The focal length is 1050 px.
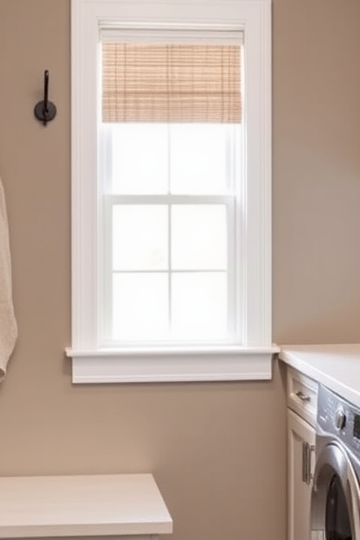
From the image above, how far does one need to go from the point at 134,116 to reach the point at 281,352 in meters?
0.97

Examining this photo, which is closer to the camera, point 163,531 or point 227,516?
point 163,531

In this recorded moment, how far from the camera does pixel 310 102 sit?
3740 mm

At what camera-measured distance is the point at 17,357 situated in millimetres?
3590

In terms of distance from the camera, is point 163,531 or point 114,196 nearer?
point 163,531

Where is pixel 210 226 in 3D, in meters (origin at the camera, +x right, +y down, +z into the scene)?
(0.11, -0.16, 3.75)

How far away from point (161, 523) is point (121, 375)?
0.70 metres

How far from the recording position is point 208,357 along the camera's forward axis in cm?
364

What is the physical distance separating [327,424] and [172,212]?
1110 mm

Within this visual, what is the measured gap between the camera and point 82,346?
3608 millimetres

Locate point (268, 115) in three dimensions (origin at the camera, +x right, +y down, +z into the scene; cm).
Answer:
(31, -54, 369)

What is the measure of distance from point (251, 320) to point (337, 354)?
0.37 metres

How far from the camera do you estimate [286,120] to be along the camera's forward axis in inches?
147

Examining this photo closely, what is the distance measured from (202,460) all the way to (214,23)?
1.52m

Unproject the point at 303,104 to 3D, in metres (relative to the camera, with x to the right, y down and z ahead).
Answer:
(0.44, -0.58, 3.73)

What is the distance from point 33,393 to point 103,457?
33 cm

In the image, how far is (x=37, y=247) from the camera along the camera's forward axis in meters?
3.60

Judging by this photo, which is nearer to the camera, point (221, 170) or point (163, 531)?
point (163, 531)

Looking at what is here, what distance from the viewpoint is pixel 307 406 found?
11.1 ft

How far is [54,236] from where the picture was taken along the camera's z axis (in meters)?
3.61

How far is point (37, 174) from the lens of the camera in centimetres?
359
